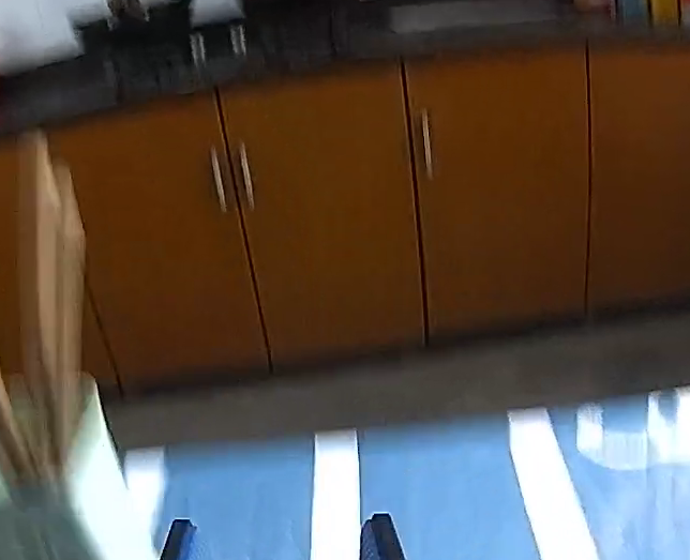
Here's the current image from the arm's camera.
**Question:** Can you tell how far the surface at (349, 192) is from the camera?
**Answer:** roughly 4.6 feet

**Question:** camera to the surface at (179, 29) distance pls
**Answer:** roughly 4.8 feet

**Question:** Of the two, the surface at (182, 377) and the surface at (0, 176), which one is farther back?
**Answer:** the surface at (182, 377)

**Question:** The surface at (456, 420) is how far from the surface at (179, 29)?
**Answer:** roughly 3.6 feet

**Question:** What is the direct line distance between the surface at (182, 377) and the surface at (455, 130)?
**Answer:** roughly 2.8 feet

**Question:** how far is the surface at (272, 315) from the surface at (349, 192) in real life
**Answer:** roughly 1.1 feet

